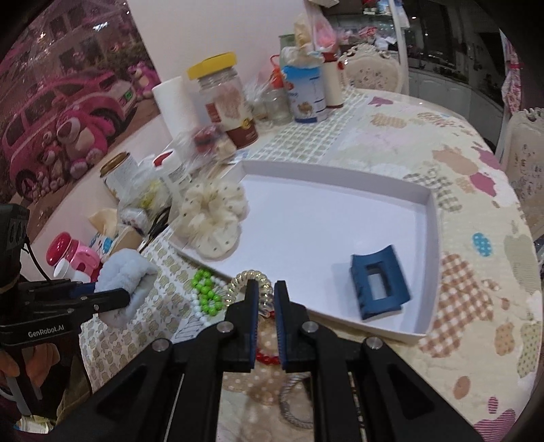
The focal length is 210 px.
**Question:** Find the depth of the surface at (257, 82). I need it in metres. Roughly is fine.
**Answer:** ~0.56 m

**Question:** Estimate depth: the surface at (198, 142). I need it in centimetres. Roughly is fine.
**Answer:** ~43 cm

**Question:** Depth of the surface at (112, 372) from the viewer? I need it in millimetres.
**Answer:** ~188 mm

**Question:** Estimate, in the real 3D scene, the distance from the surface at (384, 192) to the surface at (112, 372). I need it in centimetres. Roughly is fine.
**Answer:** ~48 cm

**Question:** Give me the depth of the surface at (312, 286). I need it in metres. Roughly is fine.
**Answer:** ~0.22 m

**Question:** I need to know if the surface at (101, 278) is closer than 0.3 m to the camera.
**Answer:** Yes

